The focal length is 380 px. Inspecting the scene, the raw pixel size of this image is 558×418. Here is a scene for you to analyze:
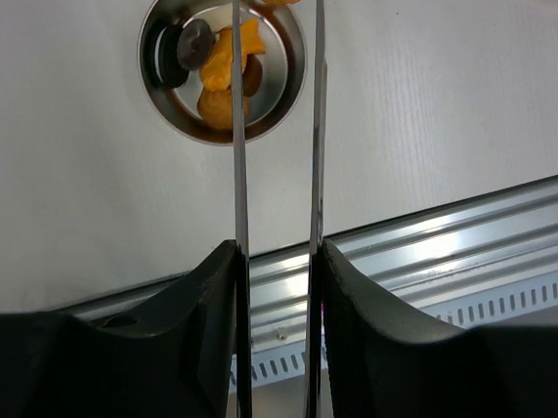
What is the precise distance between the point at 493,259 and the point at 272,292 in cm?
22.0

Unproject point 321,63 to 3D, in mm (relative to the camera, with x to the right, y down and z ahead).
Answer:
(36, -122, 317)

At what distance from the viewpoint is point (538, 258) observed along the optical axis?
1.241ft

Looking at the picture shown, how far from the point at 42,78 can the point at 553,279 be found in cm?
51.1

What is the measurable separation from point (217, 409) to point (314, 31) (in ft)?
0.97

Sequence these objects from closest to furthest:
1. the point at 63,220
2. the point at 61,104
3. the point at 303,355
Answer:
the point at 61,104
the point at 63,220
the point at 303,355

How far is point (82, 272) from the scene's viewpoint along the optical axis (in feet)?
1.16

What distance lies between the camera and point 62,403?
3.8 cm

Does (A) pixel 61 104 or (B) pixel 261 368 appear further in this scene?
(B) pixel 261 368

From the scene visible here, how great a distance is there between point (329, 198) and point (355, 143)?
0.06 metres

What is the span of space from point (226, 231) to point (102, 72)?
0.562 feet

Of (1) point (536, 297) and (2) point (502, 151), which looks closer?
(2) point (502, 151)

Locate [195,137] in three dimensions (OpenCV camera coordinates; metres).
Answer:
(-0.060, -0.052, 0.275)

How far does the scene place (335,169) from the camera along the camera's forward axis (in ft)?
1.13

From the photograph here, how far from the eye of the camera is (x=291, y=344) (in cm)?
38.5

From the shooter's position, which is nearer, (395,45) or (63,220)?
(395,45)

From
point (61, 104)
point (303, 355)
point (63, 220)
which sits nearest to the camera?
point (61, 104)

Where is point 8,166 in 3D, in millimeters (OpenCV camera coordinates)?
(-235, -37, 324)

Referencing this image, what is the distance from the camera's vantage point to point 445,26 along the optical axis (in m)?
0.32

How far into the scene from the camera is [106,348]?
4.4cm

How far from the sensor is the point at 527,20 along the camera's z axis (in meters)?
0.32

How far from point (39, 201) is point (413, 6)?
1.193ft

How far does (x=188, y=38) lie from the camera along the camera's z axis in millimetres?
272
